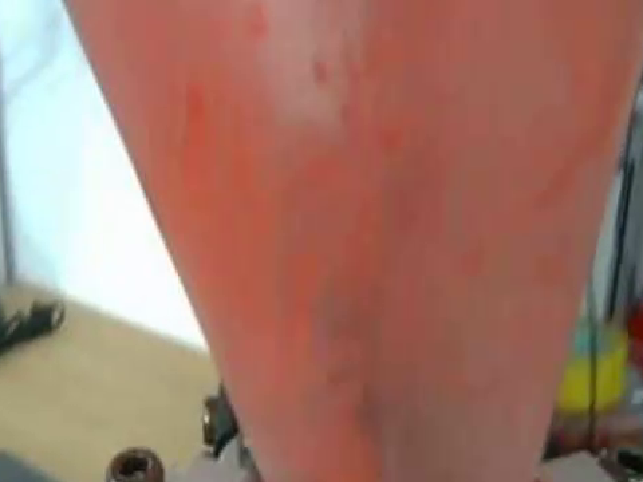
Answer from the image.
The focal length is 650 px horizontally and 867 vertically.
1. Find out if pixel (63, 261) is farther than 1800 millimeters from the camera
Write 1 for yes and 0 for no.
0
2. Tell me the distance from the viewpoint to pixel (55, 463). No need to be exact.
538 millimeters.
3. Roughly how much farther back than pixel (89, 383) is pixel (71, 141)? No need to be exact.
139 millimeters.
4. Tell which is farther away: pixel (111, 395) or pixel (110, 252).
Pixel (110, 252).
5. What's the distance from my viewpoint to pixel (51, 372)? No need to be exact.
669 millimeters.
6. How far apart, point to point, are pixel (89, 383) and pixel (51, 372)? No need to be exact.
50 millimeters.
